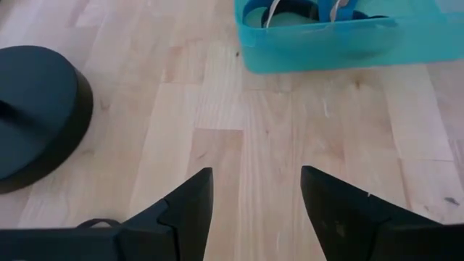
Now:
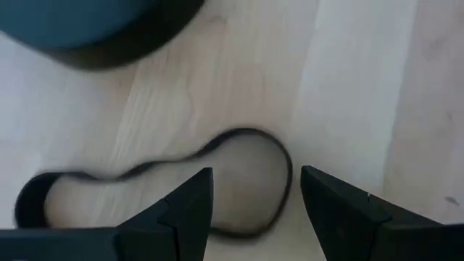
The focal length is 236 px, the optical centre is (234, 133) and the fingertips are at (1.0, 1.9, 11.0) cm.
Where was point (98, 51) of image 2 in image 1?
[8, 182]
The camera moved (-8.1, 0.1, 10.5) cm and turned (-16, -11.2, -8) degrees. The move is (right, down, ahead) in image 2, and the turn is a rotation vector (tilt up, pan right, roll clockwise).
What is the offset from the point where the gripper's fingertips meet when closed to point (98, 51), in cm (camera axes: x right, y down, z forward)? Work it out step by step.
Same point in image 1: (8, 182)
Lens distortion: small
With the camera's turn undone = (8, 182) rotated by (16, 11.2, 8) degrees = (84, 89)
Parallax in y = 89 - 51 = 38 px
Pixels from centre = 89 - 133 = -44 px
Depth = (focal length * move down - pixels from centre * move ahead) / parallax = (236 * 0.1 - (-44) * 10.5) / 38 = (23.6 - (-462)) / 38 = 485.6 / 38 = 12.8 cm
Right of the camera = (x - centre x) * depth / focal length = (98 - 234) * 12.8 / 236 = -7.4 cm
Down from the camera = (y - centre y) * depth / focal length = (51 - 133) * 12.8 / 236 = -4.4 cm
Offset = (right, down, depth) - fingertips = (-7.4, -4.4, 12.8) - (1.0, 1.9, 11.0) = (-8.4, -6.3, 1.8) cm
Would closing now pinch that exact spot? no
